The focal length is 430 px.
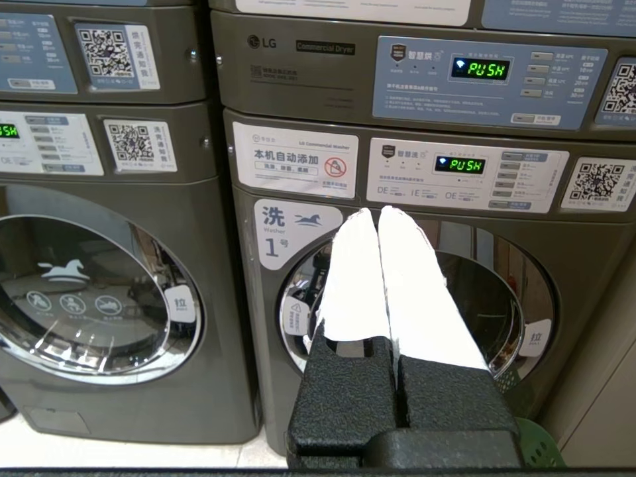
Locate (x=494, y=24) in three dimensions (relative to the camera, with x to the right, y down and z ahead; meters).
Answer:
(0.212, -0.257, 0.503)

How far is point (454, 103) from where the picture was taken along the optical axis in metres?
0.567

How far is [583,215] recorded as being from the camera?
654 mm

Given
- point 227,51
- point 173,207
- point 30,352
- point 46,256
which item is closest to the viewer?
point 227,51

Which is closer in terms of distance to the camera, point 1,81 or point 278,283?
point 1,81

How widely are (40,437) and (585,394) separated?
4.820 feet

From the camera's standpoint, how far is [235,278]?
0.910 metres

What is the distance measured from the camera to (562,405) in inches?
38.79

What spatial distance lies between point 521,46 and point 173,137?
517 mm

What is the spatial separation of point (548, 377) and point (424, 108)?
27.11 inches

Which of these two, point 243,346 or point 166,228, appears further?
point 243,346

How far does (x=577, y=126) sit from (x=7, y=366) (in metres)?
1.323

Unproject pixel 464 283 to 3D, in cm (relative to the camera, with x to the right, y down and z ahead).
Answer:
(26.5, 8.1, 76.6)

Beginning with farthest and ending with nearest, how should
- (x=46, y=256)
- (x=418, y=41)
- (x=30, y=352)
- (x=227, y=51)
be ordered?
1. (x=30, y=352)
2. (x=46, y=256)
3. (x=227, y=51)
4. (x=418, y=41)

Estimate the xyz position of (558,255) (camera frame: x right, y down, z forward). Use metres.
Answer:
(0.409, 0.028, 0.707)

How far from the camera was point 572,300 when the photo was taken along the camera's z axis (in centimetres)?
77.2

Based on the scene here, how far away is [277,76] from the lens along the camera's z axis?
23.23 inches

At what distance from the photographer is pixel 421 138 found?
604 mm

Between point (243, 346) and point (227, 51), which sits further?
point (243, 346)

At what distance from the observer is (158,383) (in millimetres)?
1074

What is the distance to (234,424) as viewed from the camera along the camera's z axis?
118.9 centimetres

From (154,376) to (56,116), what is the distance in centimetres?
63.6

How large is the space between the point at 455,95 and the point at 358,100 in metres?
0.129
